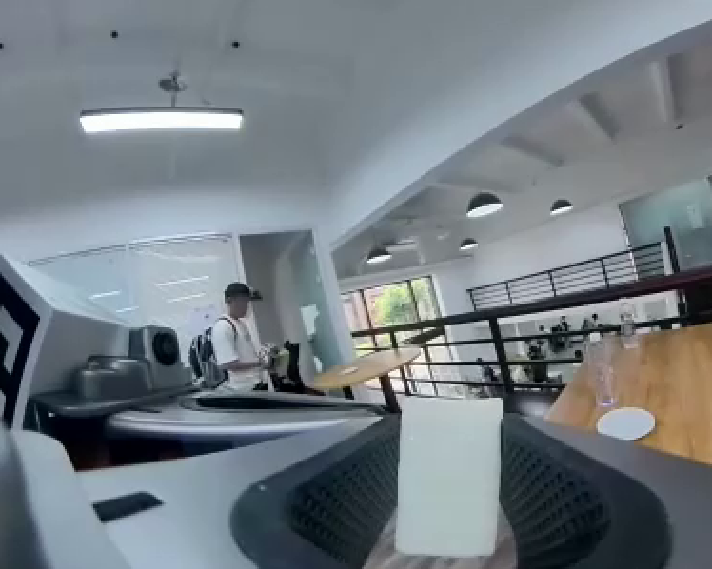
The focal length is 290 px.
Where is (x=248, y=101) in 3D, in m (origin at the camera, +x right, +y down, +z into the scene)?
(-1.139, -1.734, 2.634)

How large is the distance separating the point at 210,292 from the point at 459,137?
253.3 centimetres

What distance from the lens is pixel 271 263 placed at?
3830 millimetres

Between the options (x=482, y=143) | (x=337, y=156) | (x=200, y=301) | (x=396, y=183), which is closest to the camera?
(x=482, y=143)

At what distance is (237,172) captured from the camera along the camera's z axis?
3.09 m

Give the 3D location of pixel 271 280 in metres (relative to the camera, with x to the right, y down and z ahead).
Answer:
(-1.098, -0.048, 3.877)

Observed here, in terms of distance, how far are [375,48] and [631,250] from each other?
18.509ft

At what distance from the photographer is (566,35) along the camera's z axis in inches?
36.49

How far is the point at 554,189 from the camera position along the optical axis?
4.90 metres

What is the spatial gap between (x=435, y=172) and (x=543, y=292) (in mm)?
5204

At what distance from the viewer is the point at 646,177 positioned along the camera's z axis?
11.023 ft

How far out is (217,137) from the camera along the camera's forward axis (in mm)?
2945

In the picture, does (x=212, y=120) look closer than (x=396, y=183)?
Yes

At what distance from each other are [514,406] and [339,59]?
3.00 m

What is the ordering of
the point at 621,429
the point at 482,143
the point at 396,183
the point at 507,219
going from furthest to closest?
the point at 507,219 → the point at 396,183 → the point at 482,143 → the point at 621,429

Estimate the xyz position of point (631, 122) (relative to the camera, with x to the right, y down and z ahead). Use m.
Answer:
(4.601, -3.017, 3.134)

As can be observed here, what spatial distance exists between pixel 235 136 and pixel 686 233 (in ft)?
24.12

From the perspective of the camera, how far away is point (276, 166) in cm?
326.3

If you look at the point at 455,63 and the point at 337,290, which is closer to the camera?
the point at 455,63

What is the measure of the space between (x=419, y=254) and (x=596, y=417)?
19.518 ft

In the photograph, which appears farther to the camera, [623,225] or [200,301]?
[623,225]

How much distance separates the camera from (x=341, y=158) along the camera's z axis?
3071mm

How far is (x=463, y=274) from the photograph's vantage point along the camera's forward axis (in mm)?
7366
